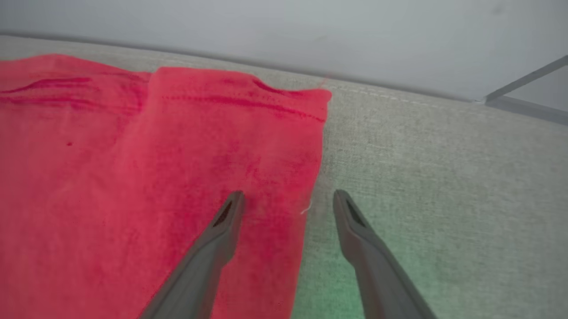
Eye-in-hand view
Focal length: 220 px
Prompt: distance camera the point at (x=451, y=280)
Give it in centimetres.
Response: 12.8 cm.

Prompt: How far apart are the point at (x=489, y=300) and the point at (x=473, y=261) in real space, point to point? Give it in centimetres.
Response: 3.1 cm.

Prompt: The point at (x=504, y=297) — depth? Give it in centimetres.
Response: 13.0 cm.

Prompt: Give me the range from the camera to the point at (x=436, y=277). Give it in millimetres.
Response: 129 mm.

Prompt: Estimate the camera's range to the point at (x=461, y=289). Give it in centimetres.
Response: 12.9 cm.

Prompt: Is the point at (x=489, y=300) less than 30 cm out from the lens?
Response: Yes.

